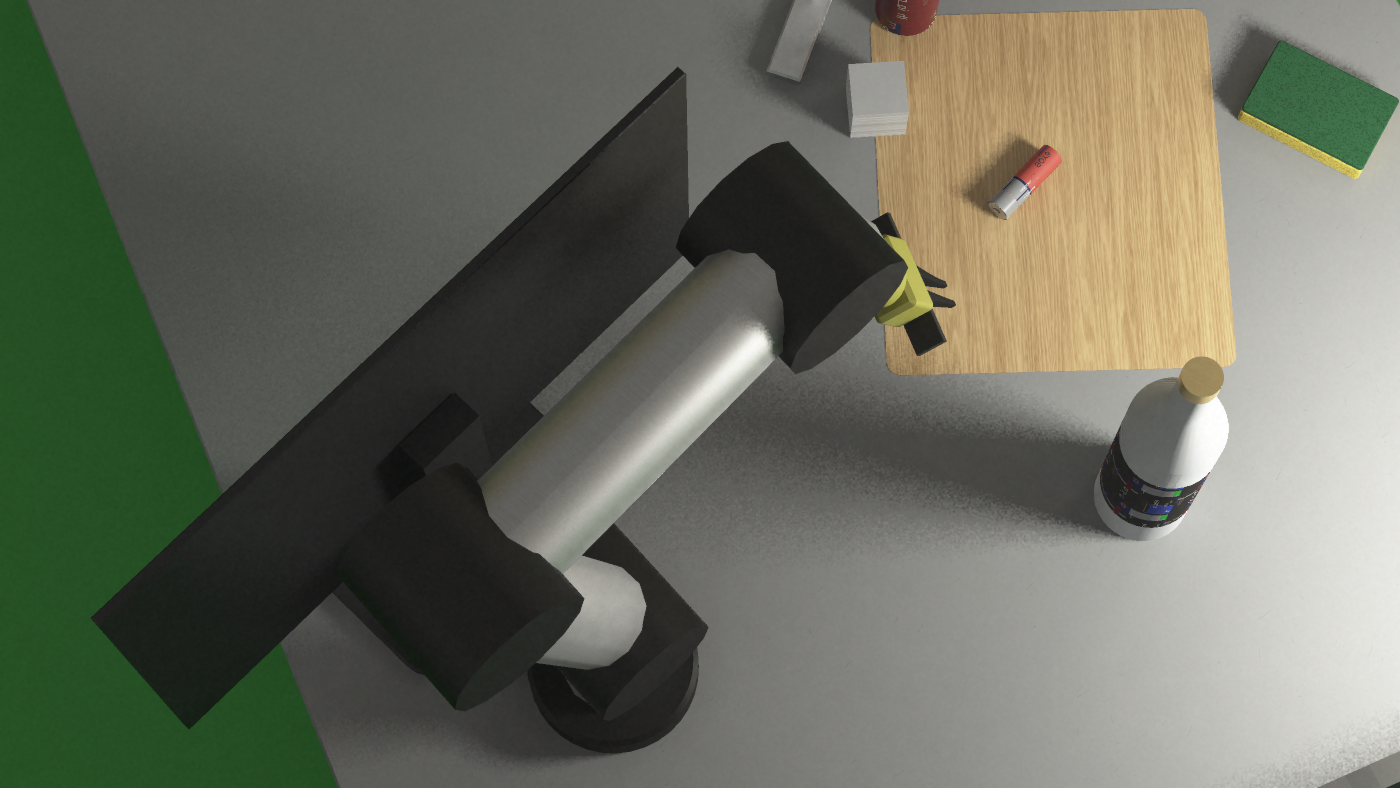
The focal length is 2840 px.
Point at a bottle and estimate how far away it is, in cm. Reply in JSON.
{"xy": [1163, 452], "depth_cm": 208.0}
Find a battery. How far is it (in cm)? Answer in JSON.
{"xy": [1024, 182], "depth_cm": 234.4}
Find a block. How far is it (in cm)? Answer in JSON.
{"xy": [877, 99], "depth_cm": 234.0}
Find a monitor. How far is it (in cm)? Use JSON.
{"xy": [410, 414], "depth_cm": 198.0}
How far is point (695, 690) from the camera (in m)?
2.23
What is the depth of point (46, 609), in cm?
290.4
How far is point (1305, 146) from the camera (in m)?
2.36
